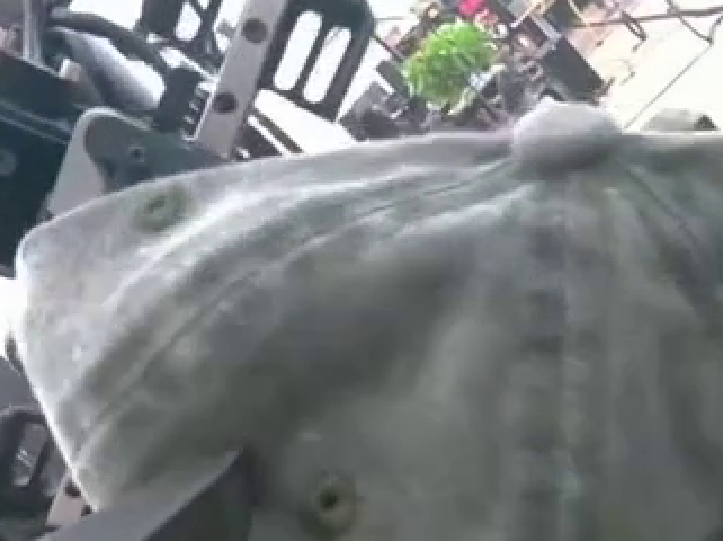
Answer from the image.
Prompt: Please give the three-axis offset from the jaws to the crown at pixel [577, 393].
Response: right by 0.8 centimetres, up by 1.7 centimetres, back by 0.4 centimetres

